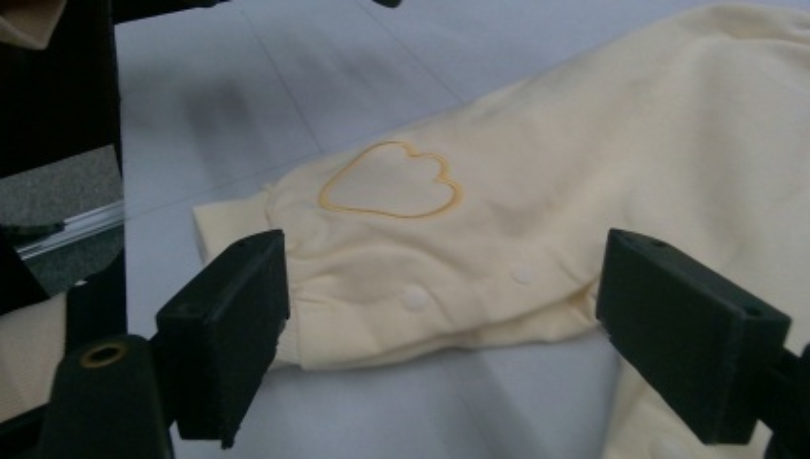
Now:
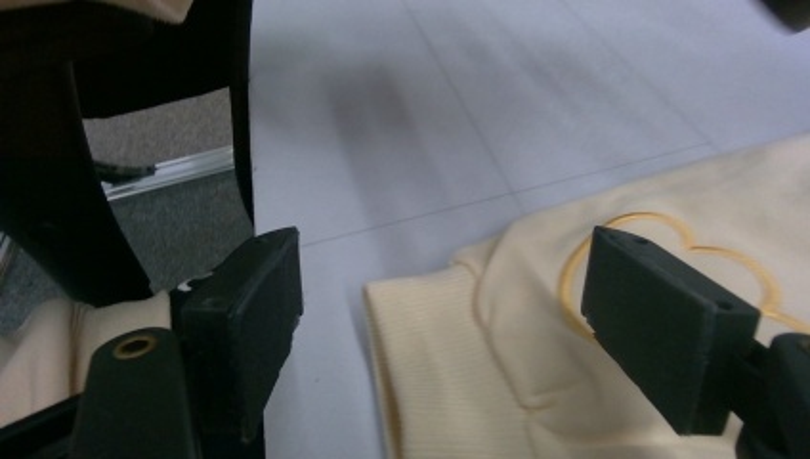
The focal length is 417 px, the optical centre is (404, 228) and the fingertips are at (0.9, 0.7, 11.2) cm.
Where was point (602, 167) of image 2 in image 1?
[387, 126]
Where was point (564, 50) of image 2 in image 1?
[373, 54]
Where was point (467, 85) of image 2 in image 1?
[297, 85]
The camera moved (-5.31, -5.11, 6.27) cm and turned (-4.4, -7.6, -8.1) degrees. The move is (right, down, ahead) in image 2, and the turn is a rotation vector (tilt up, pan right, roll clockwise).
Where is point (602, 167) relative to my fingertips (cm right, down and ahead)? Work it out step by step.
Match in image 1: (387, 126)
Lens distortion: small
With the camera's turn undone = (387, 126) rotated by (4.4, 7.6, 8.1) degrees = (460, 93)
Shift in x = 460 - 602 = -142 px
Pixels from centre = 460 - 404 = 56 px
Depth = (focal length * move right - pixels from centre * move ahead) / shift = (417 * (-5.31) - 56 * 6.27) / (-142) = (-2214.27 - 351.12) / (-142) = -2565.39 / (-142) = 18.1 cm
Right of the camera = (x - centre x) * depth / focal length = (602 - 404) * 18.1 / 417 = 8.6 cm
Down from the camera = (y - centre y) * depth / focal length = (167 - 228) * 18.1 / 417 = -2.6 cm
From the fingertips = (right, down, depth) - fingertips = (8.6, -2.6, 18.1) - (0.9, 0.7, 11.2) = (7.7, -3.3, 6.9) cm
If I closed now, would that point be between the fingertips? no
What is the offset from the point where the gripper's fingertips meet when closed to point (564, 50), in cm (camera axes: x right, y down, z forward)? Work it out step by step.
Match in image 1: (373, 54)
Lens distortion: small
With the camera's turn undone = (373, 54) rotated by (4.4, 7.6, 8.1) degrees = (456, 16)
Shift in x = 456 - 564 = -108 px
Pixels from centre = 456 - 404 = 52 px
Depth = (focal length * move right - pixels from centre * move ahead) / shift = (417 * (-5.31) - 52 * 6.27) / (-108) = (-2214.27 - 326.04) / (-108) = -2540.31 / (-108) = 23.5 cm
Right of the camera = (x - centre x) * depth / focal length = (564 - 404) * 23.5 / 417 = 9.0 cm
Down from the camera = (y - centre y) * depth / focal length = (50 - 228) * 23.5 / 417 = -10.0 cm
From the fingertips = (right, down, depth) - fingertips = (9.0, -10.0, 23.5) - (0.9, 0.7, 11.2) = (8.1, -10.7, 12.3) cm
If I closed now, would that point be between the fingertips? no
